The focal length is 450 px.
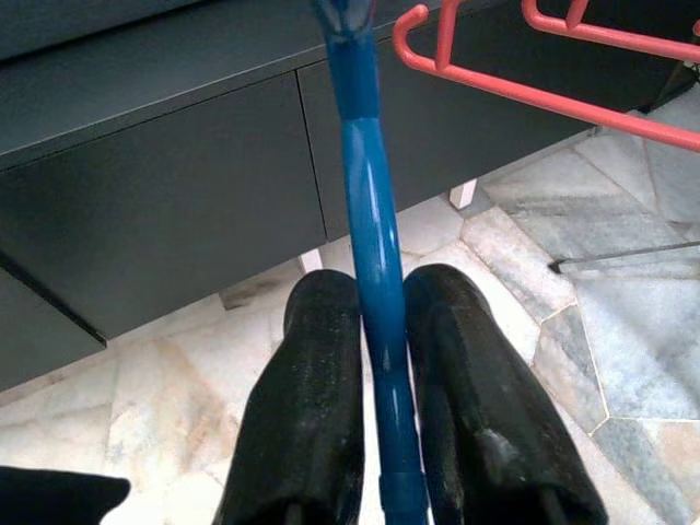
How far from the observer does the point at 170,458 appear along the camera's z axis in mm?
769

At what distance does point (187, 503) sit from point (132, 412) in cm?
20.3

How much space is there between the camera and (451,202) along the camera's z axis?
1.036 m

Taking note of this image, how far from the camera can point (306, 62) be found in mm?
451

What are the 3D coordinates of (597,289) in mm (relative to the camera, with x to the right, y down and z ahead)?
(489, 47, 898)

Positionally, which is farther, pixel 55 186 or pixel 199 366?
pixel 199 366

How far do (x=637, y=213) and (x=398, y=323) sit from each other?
1106 millimetres

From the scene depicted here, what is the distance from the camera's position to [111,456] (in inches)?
30.72

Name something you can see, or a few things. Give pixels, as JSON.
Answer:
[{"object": "blue hanger", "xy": [366, 209]}]

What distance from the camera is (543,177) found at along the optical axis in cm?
106.6

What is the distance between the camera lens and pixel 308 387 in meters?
0.061

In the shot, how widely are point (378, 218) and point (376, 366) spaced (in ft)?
0.101

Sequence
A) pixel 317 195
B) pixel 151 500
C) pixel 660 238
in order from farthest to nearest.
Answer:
1. pixel 660 238
2. pixel 151 500
3. pixel 317 195

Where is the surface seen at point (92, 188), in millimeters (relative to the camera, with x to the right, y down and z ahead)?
(-265, -78, 440)

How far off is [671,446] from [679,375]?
13.4cm

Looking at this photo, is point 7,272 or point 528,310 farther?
point 528,310

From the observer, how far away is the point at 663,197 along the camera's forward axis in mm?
1017

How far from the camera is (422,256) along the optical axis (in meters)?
0.962
